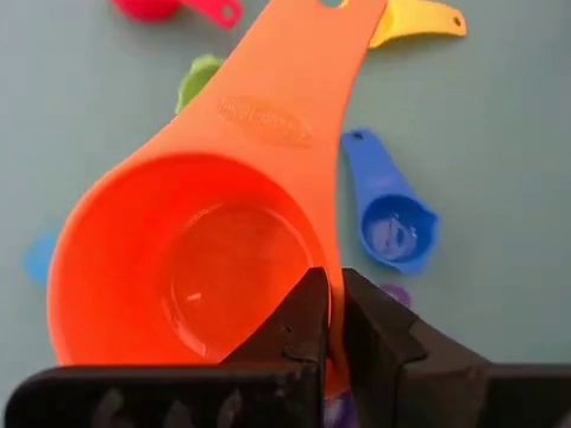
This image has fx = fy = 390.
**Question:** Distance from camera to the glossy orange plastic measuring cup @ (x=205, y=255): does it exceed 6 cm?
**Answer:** yes

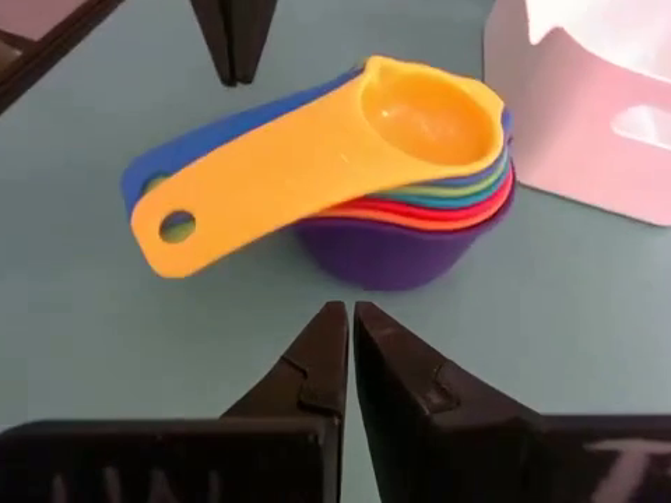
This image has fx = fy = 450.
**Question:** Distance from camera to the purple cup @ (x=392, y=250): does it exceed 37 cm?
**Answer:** no

